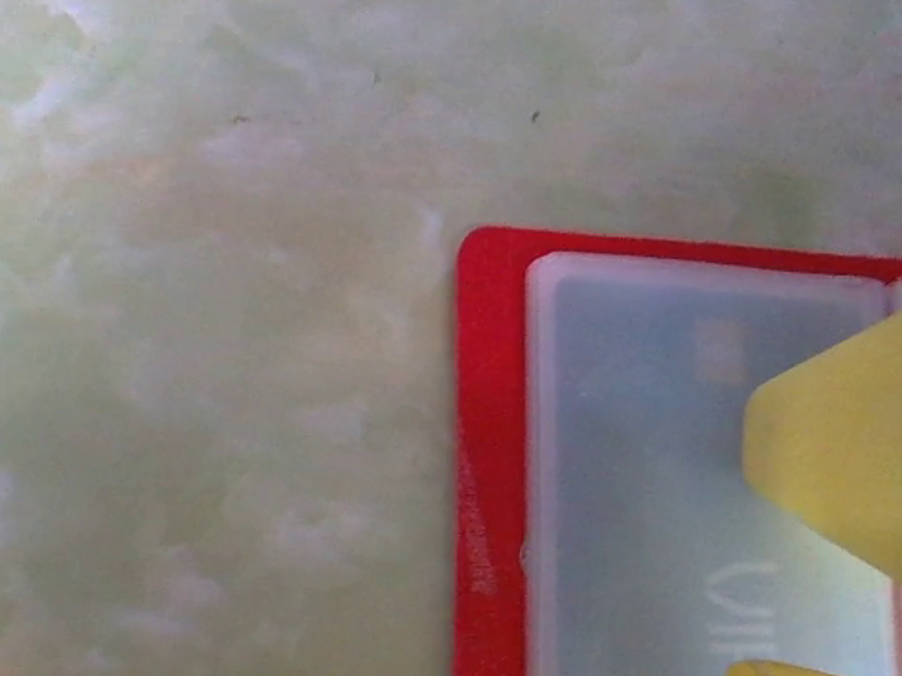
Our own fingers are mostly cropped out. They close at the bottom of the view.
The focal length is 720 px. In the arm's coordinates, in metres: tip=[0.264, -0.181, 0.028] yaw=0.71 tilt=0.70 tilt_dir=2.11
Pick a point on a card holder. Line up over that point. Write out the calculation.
Card holder: pixel (491, 539)
Going straight down, the gripper lands at: (341, 640)
Gap right in the image ~ 0.023 m
Gap up in the image ~ 0.016 m
Image right, in the arm's axes = (cos(yaw), sin(yaw)) = (cos(0.71), sin(0.71)) = (0.758, 0.652)
Image up, in the arm's axes = (-sin(yaw), cos(yaw)) = (-0.652, 0.758)
Move = gap right * image right + gap up * image up = 0.023 * (0.758, 0.652) + 0.016 * (-0.652, 0.758) = (0.007, 0.027) m
New position = tip + move = (0.264, -0.181) + (0.007, 0.027) = (0.271, -0.154) m
Distance to move = sqrt(0.007**2 + 0.027**2) = 0.028 m
Lined up before the move (within 0.02 m)? 0.028 >= 0.02, so no
